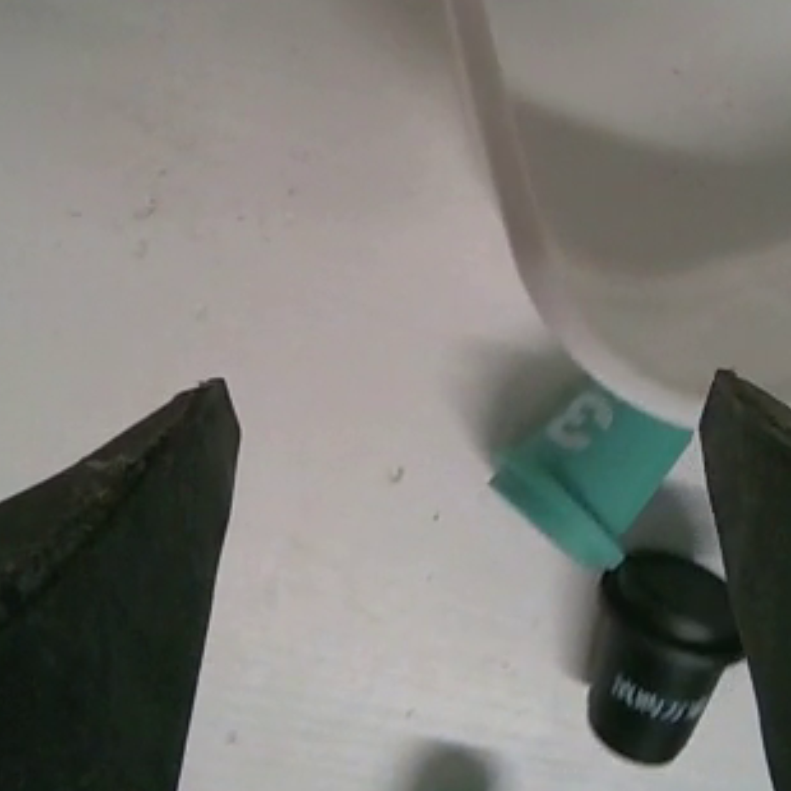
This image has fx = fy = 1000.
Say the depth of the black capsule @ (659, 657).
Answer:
about 22.3 centimeters
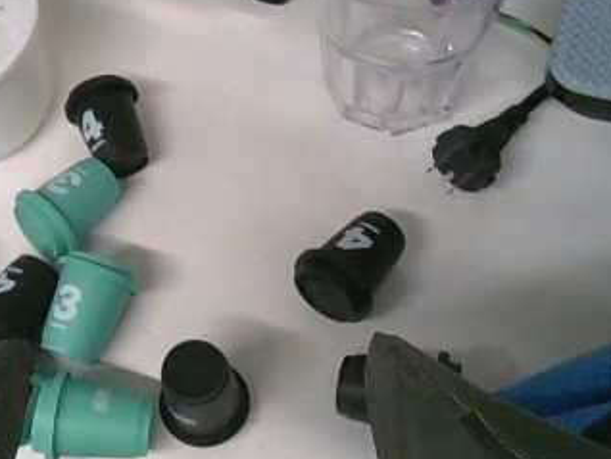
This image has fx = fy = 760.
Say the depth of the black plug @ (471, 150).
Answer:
about 32.3 centimeters
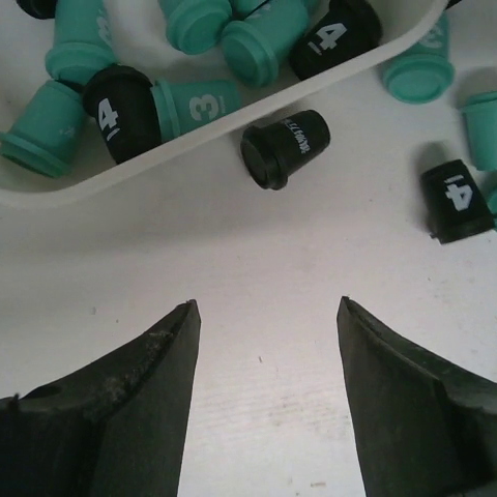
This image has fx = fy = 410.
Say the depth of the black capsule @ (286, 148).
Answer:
about 20.7 centimeters
